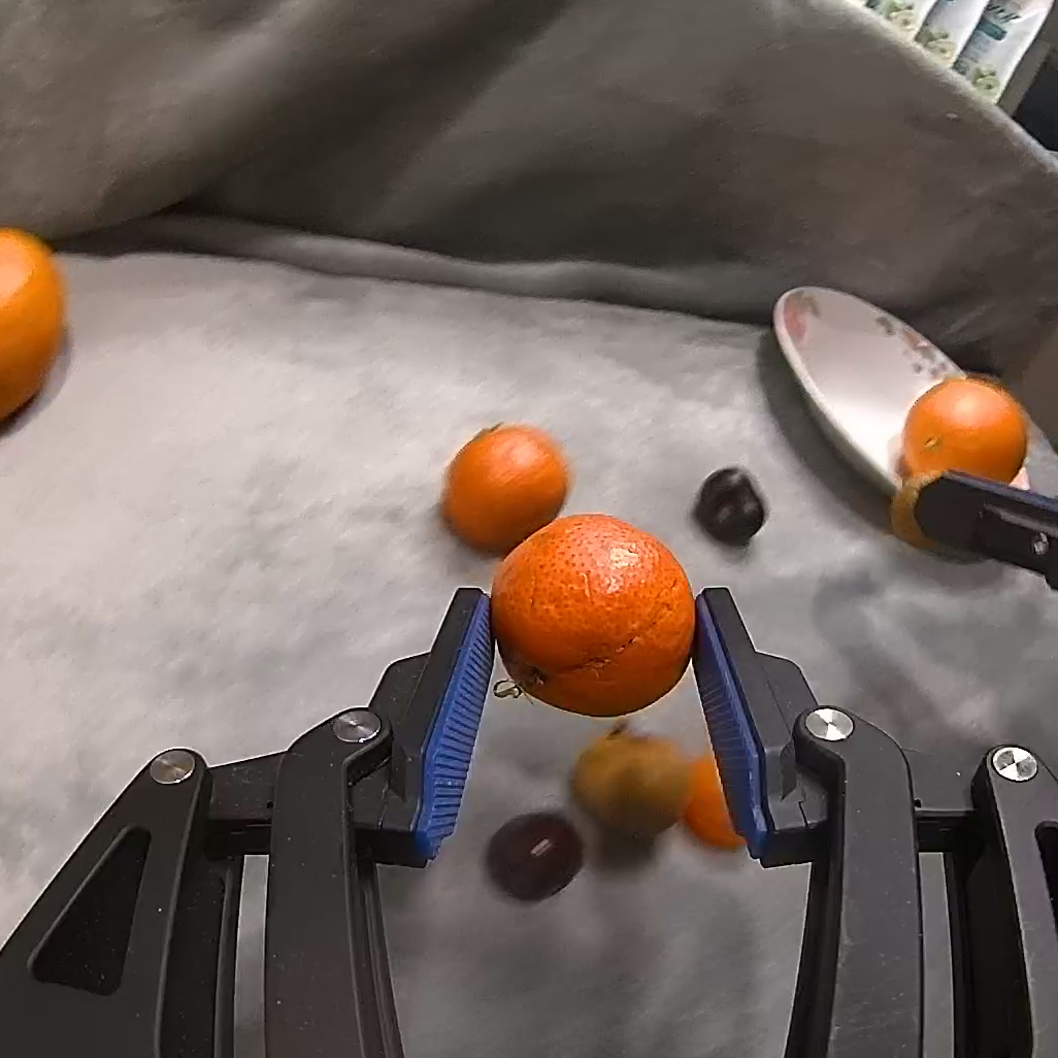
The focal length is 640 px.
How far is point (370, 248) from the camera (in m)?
0.265
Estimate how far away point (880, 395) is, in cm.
34.8
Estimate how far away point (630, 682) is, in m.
0.105
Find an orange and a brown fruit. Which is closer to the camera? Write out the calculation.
Orange: at (591, 601), depth ≈ 10.4 cm
Brown fruit: at (631, 783), depth ≈ 13.4 cm
Compare the depths: 10.4 < 13.4
Closer: orange
